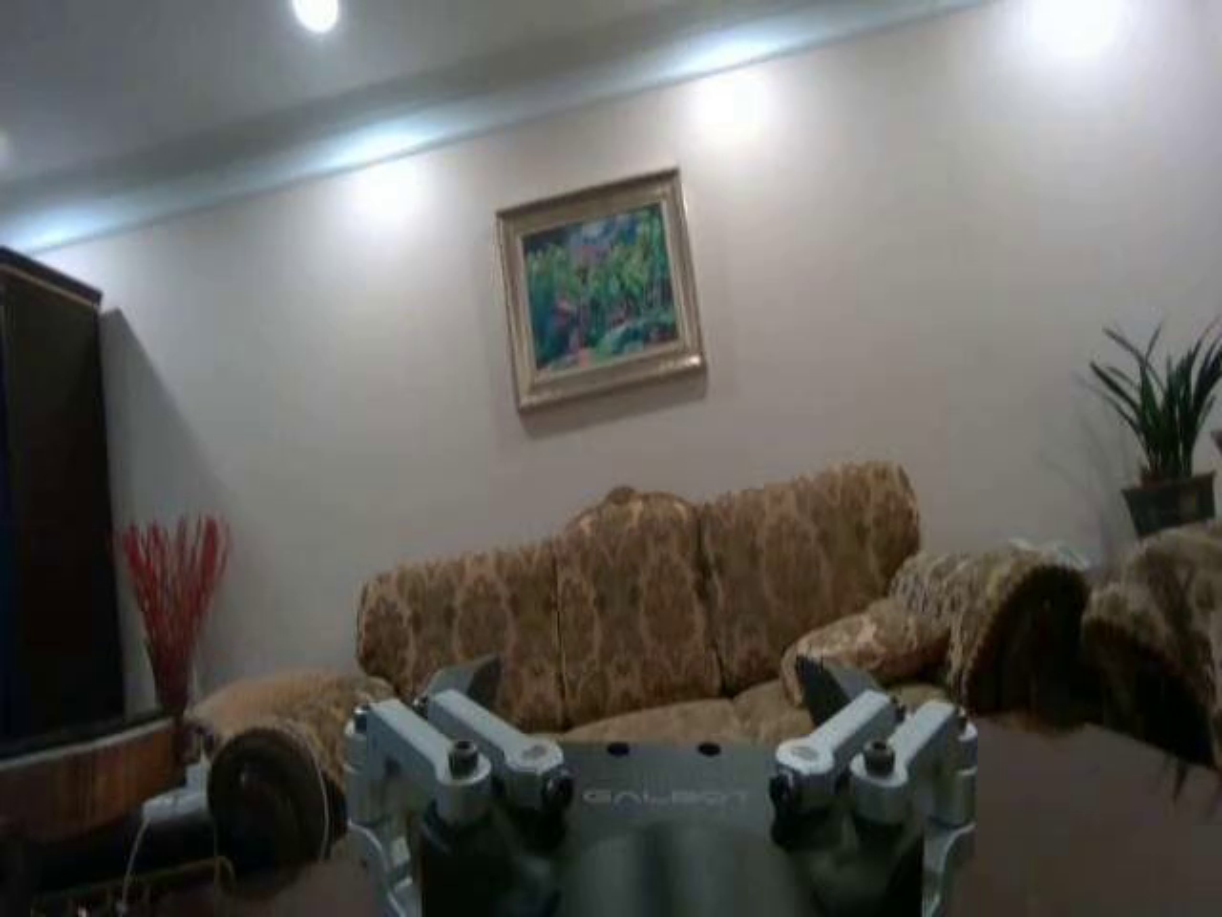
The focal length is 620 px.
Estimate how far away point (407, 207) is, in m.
2.785
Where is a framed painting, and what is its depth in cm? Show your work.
Pixel: (600, 287)
Opposite edges: (507, 303), (692, 276)
Apparent size = √((692 - 507)² + (303 - 276)²) = 187 px
Real size ≈ 81.0 cm
Depth = focal length · real size / apparent size = 620 · 81.0 / 187 = 268.6 cm
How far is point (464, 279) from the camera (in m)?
2.739
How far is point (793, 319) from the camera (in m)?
2.636
